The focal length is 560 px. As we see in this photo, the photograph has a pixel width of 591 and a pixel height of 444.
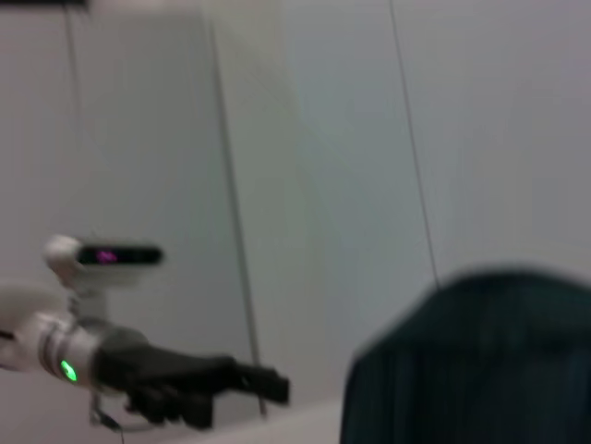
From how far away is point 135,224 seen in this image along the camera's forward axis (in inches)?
55.80

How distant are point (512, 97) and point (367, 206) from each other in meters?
0.325

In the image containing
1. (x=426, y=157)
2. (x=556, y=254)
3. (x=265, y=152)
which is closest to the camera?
(x=556, y=254)

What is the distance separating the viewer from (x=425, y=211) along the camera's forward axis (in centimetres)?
79.1

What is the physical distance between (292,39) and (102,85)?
0.605 m

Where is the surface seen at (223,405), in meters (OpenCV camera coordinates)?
(-0.206, 0.474, 1.469)

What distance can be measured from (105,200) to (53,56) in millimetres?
384

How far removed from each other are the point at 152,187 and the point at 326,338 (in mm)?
634

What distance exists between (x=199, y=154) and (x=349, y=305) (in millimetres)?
680

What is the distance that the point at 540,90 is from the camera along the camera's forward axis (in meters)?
0.602

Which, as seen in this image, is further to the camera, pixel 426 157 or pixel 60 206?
pixel 60 206

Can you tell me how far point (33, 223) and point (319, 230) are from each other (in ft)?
2.403

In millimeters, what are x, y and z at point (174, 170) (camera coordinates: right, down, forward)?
(-333, -139, 1458)

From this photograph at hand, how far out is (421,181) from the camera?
0.788 m

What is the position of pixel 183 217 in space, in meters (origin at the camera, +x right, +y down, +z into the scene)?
(-0.307, -0.016, 1.450)

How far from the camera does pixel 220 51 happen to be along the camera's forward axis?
4.776 ft

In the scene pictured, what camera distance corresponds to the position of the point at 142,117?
1455 mm

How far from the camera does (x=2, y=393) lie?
1326mm

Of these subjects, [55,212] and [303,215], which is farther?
[55,212]

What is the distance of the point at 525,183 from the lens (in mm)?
633

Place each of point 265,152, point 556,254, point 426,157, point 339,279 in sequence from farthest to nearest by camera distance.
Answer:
point 265,152 → point 339,279 → point 426,157 → point 556,254

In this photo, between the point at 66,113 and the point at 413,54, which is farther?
the point at 66,113

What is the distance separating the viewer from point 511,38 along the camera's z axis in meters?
0.628
